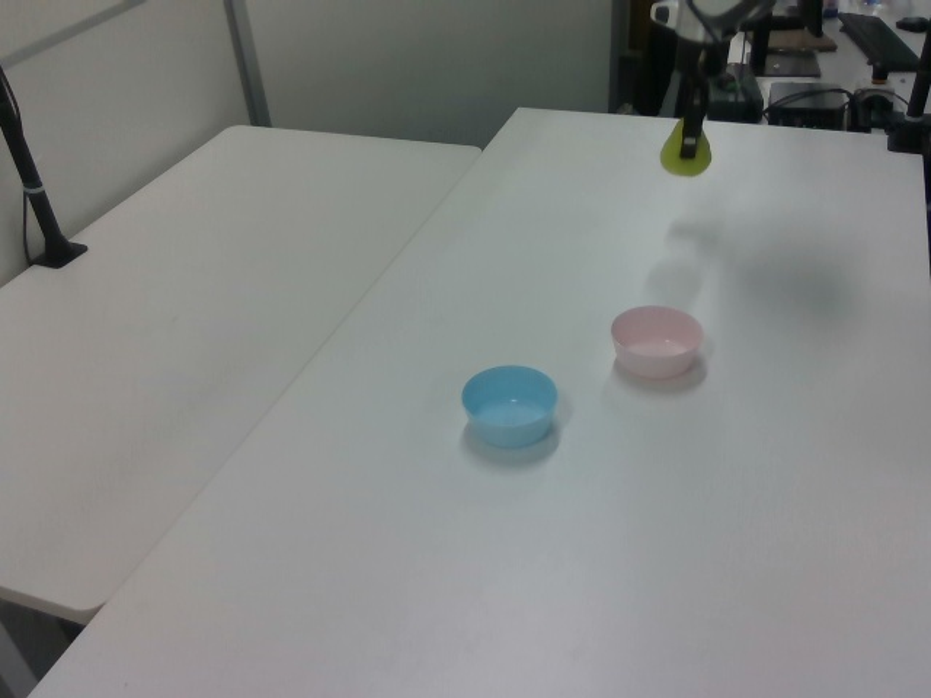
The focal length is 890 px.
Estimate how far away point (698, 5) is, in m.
1.11
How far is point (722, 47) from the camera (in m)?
1.26
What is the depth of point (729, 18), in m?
1.10
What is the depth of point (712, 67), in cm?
126.7
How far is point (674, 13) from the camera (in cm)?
125.4
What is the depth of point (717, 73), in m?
1.28
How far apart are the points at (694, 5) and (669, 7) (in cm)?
15.6
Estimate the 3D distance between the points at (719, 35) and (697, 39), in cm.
3.0
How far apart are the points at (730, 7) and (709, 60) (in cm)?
17.6
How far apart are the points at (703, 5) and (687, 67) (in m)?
0.17
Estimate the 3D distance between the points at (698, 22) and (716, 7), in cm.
13.5
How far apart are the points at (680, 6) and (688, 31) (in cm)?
3.6
